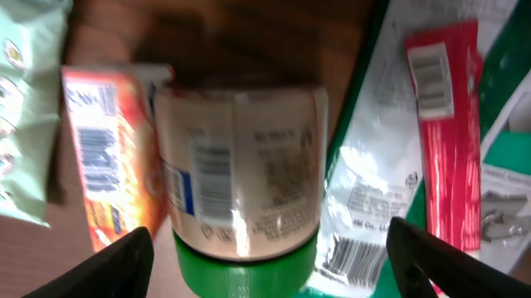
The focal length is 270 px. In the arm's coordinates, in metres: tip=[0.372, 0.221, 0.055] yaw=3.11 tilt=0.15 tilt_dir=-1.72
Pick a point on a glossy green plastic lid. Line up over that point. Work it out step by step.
Glossy green plastic lid: at (274, 277)
Going straight down, the gripper lands at: (262, 245)
Error right in the image ≈ 0.004 m
Error up in the image ≈ -0.014 m
Image right, in the arm's axes = (cos(yaw), sin(yaw)) = (cos(3.11), sin(3.11)) = (-1.000, 0.032)
Image up, in the arm's axes = (-sin(yaw), cos(yaw)) = (-0.032, -1.000)
Move = error right × image right + error up × image up = 0.004 × (-1.000, 0.032) + (-0.014) × (-0.032, -1.000) = (-0.004, 0.014) m
Goal = tip + move = (0.372, 0.221) + (-0.004, 0.014) = (0.368, 0.235) m
Distance to move = √((-0.004)² + 0.014²) = 0.015 m
Lined up before moving (within 0.02 m)? 0.015 < 0.02, so yes
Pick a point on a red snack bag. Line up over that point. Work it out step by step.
Red snack bag: at (443, 57)
Going straight down, the gripper lands at: (262, 245)
Error right in the image ≈ 0.082 m
Error up in the image ≈ 0.067 m
Image right, in the arm's axes = (cos(yaw), sin(yaw)) = (cos(3.11), sin(3.11)) = (-1.000, 0.032)
Image up, in the arm's axes = (-sin(yaw), cos(yaw)) = (-0.032, -1.000)
Move = error right × image right + error up × image up = 0.082 × (-1.000, 0.032) + 0.067 × (-0.032, -1.000) = (-0.084, -0.064) m
Goal = tip + move = (0.372, 0.221) + (-0.084, -0.064) = (0.288, 0.157) m
Distance to move = √((-0.084)² + (-0.064)²) = 0.106 m
Lined up before moving (within 0.02 m)? 0.106 ≥ 0.02, so no
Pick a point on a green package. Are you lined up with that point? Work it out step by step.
Green package: at (31, 19)
Going straight down, the gripper lands at: (262, 245)
Error right in the image ≈ -0.091 m
Error up in the image ≈ 0.079 m
Image right, in the arm's axes = (cos(yaw), sin(yaw)) = (cos(3.11), sin(3.11)) = (-1.000, 0.032)
Image up, in the arm's axes = (-sin(yaw), cos(yaw)) = (-0.032, -1.000)
Move = error right × image right + error up × image up = -0.091 × (-1.000, 0.032) + 0.079 × (-0.032, -1.000) = (0.088, -0.082) m
Goal = tip + move = (0.372, 0.221) + (0.088, -0.082) = (0.460, 0.139) m
Distance to move = √(0.088² + (-0.082)²) = 0.120 m
Lined up (within 0.02 m)? 0.120 ≥ 0.02, so no
